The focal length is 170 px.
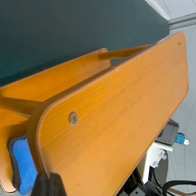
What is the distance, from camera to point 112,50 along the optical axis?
40.8 centimetres

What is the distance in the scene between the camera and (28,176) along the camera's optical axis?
7.86 inches

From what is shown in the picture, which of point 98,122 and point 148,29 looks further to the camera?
point 148,29

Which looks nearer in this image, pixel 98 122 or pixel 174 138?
pixel 98 122

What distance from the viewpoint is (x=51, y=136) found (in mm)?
84

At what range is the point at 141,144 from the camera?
18.2 cm

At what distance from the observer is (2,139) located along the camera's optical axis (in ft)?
0.62

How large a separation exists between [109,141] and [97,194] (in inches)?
1.34

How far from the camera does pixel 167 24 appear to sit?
2.320 ft

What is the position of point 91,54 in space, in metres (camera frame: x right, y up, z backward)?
(-0.016, 0.079, -0.327)

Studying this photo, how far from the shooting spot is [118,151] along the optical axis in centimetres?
14.4

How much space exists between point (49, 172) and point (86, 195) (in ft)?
0.13

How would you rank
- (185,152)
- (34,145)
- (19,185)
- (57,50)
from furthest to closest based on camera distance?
1. (185,152)
2. (57,50)
3. (19,185)
4. (34,145)

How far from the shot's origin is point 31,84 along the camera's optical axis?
0.22 m

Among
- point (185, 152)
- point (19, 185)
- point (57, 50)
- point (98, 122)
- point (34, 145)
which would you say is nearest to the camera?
point (34, 145)

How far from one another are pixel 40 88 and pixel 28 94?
0.86 inches

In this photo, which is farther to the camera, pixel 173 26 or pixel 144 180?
pixel 173 26

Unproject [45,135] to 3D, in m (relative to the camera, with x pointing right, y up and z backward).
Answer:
(-0.026, -0.018, -0.081)

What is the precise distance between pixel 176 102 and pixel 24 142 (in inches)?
7.91

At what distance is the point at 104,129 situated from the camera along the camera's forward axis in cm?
12.6

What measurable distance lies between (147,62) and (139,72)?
0.02m

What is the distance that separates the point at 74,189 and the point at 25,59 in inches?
7.27

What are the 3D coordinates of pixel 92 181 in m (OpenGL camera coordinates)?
(-0.005, -0.051, -0.115)
